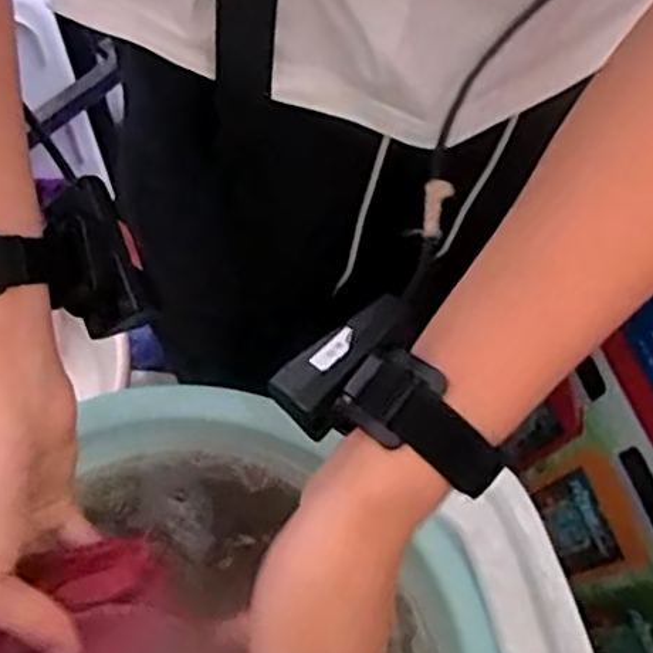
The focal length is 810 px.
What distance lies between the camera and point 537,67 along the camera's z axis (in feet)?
1.532

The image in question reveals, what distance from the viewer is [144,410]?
16.99 inches

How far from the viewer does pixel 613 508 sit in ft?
2.663

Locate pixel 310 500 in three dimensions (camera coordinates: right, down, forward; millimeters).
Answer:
(-8, 68, 326)

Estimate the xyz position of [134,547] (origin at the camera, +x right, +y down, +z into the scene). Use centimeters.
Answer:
(-8.7, 9.8, 35.8)

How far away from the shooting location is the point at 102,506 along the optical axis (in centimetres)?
46.8

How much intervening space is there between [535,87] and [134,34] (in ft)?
0.743

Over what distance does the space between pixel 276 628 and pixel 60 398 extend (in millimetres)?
125

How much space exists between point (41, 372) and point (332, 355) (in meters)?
0.125

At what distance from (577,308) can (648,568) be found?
558 mm

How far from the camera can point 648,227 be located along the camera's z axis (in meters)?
0.314

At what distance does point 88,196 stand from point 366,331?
13.8 cm

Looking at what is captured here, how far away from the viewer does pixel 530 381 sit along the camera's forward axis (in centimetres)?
31.4

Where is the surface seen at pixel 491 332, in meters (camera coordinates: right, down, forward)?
(0.060, 0.002, 0.315)

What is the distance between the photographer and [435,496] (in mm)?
318

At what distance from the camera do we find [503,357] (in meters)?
0.313

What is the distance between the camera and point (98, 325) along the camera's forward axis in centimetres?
36.2
